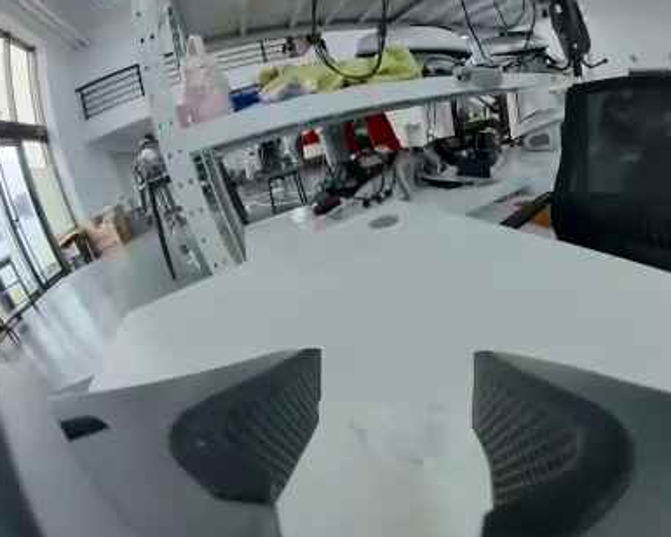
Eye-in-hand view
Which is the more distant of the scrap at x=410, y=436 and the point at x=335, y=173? The point at x=335, y=173, by depth.
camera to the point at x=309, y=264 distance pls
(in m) The point at x=309, y=264 sits about 0.429 m away.
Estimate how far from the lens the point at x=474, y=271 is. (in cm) Around 28.0 cm.
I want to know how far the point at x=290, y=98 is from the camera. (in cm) Depth: 50.5 cm.
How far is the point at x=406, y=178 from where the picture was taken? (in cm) Around 81.8 cm.
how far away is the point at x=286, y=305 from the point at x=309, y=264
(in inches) It comes to 4.0 in.
